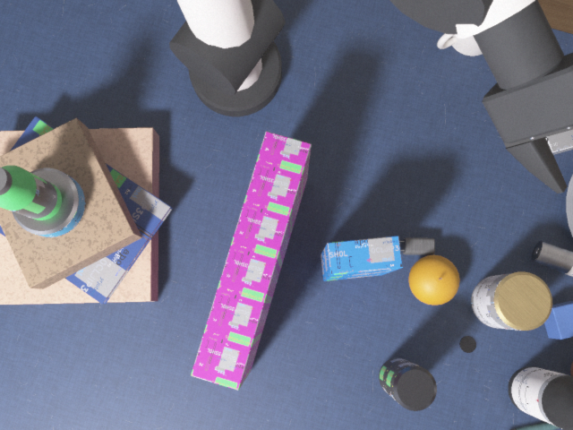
closer one? the box at (253, 262) / the coin at (467, 344)
Answer: The box
How much more depth does the charger at (418, 246) have than the can at (407, 383)?
Answer: About 5.2 in
Work out how far the coin at (467, 344) is from the point at (147, 173).
Answer: About 20.3 in
Depth of the point at (106, 288) from the viewer?
Answer: About 33.0 in
How far from the can at (407, 383) is the point at (56, 169)?
Answer: About 20.0 in
